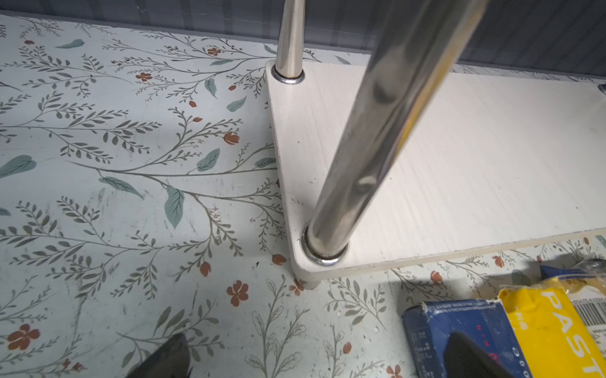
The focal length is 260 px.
Tell me how far into the scene the surface at <283, 334> sits, measured from the camera. Measure in millimetres. Answer: Roughly 189mm.
How far into the scene is the surface at <172, 271>, counting from the camera? Measure in millimetres. Answer: Roughly 202mm.
Which one is more distant from the lens: the surface at <562, 17> or the surface at <211, 161>? Answer: The surface at <562, 17>.
Which object has the greater depth, the surface at <577, 333> or the surface at <61, 356>? Answer: The surface at <577, 333>.
